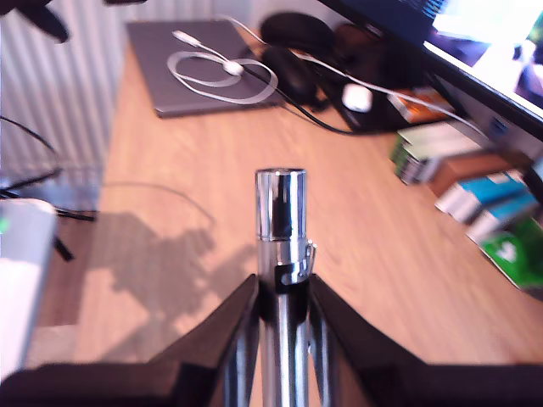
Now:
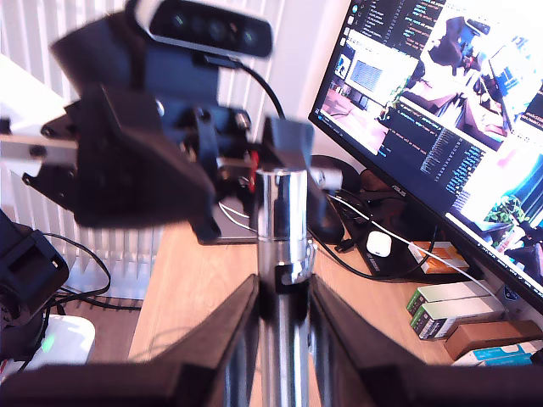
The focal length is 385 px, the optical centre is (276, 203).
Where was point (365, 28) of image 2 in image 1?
out of view
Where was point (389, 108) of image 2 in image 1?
out of view
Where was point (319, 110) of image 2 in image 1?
out of view
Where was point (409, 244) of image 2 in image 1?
[389, 94]
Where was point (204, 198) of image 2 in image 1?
moved
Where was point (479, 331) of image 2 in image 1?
[466, 165]
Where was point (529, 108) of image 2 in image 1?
out of view
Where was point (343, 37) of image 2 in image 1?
out of view
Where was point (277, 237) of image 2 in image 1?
moved
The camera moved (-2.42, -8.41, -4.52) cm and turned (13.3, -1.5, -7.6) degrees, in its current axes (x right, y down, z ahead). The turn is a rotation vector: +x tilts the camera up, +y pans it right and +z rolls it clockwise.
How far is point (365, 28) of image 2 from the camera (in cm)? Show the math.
Match in image 1: out of view, so can't triangulate
Depth by eye ≈ 79.5 cm
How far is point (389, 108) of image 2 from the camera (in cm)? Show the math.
Match in image 1: out of view, so can't triangulate
Depth by eye ≈ 75.4 cm
